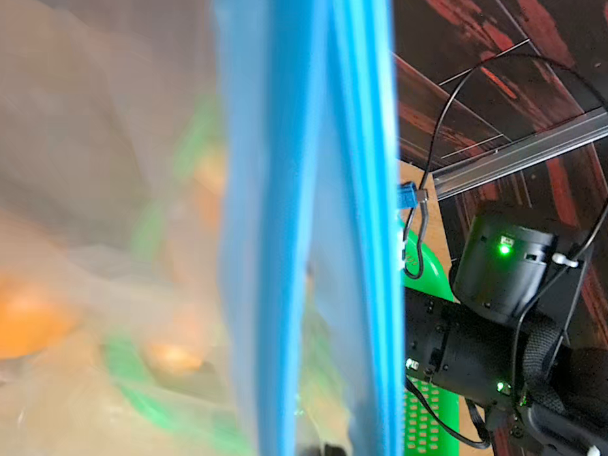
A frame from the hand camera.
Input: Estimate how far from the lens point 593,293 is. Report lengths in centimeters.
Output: 65.6
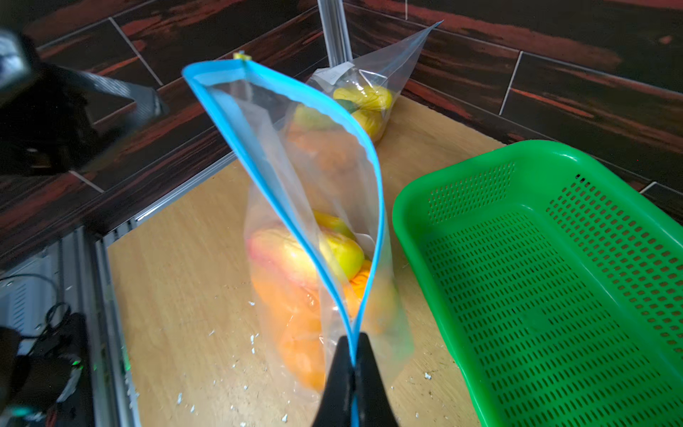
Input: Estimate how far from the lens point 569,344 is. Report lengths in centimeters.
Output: 27.7
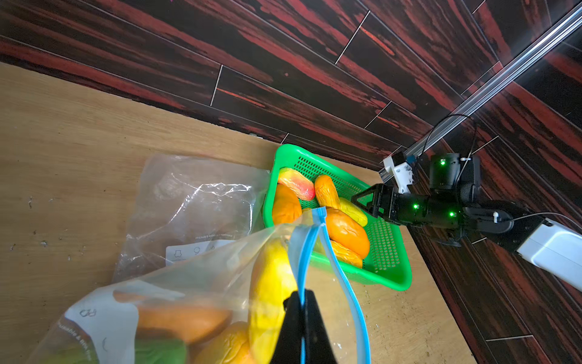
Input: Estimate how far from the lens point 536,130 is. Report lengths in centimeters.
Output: 55.3
